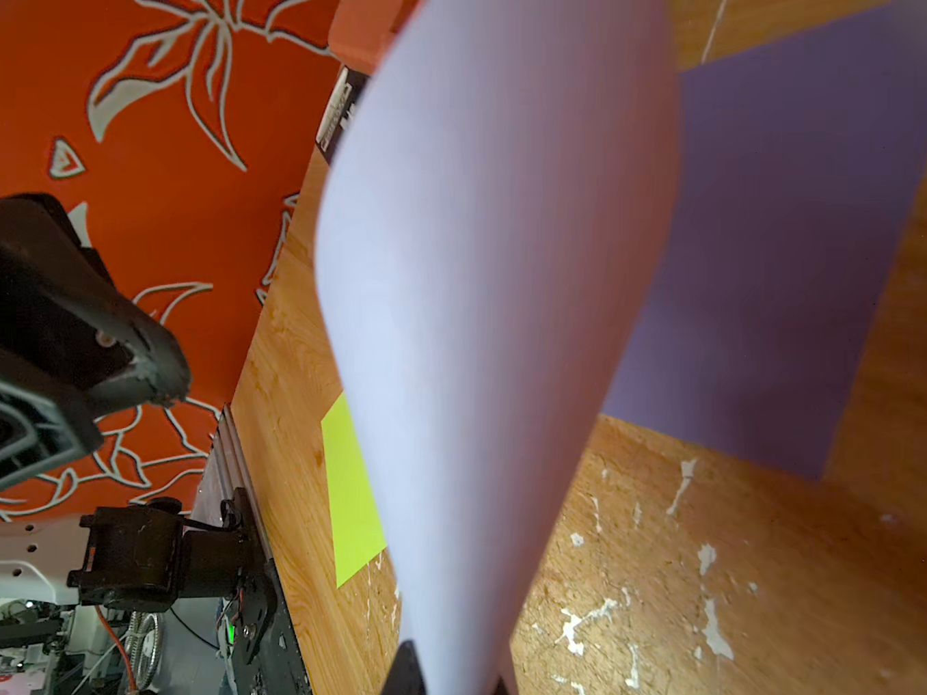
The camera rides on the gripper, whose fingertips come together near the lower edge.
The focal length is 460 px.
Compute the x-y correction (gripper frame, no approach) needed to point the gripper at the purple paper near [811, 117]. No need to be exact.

13 cm right, 10 cm up.

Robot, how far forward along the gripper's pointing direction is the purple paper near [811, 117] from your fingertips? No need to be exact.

About 12 cm.

